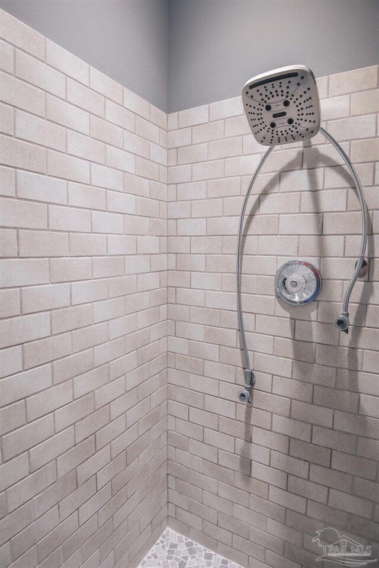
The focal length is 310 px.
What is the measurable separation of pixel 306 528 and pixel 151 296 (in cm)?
113

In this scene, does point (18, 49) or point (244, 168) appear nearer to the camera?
point (18, 49)

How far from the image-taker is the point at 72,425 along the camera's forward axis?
1045 millimetres

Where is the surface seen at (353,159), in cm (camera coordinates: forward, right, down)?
(106, 56, -43)

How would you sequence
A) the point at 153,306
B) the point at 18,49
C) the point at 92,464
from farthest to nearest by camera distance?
1. the point at 153,306
2. the point at 92,464
3. the point at 18,49

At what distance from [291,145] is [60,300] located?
3.25ft

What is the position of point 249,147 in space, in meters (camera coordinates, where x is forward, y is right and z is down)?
(1.24, 0.24, -0.55)

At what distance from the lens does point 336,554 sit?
3.88 ft

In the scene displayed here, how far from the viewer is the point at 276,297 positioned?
4.03 ft

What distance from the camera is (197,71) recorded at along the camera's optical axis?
4.40ft

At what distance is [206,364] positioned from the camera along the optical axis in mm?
1421

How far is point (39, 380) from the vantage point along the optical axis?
0.93 m

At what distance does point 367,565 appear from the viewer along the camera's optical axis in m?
1.13

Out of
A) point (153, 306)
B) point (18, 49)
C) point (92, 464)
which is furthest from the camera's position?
point (153, 306)

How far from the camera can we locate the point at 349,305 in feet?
3.60

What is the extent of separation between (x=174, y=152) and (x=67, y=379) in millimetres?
1066

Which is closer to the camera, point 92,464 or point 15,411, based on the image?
point 15,411

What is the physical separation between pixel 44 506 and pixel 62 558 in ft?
0.77

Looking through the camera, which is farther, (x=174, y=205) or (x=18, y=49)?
(x=174, y=205)

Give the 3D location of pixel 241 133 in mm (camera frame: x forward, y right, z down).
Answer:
(1252, 210, -611)

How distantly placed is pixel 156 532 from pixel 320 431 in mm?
978

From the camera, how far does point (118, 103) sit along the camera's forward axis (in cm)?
117

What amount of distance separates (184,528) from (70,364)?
1135 millimetres
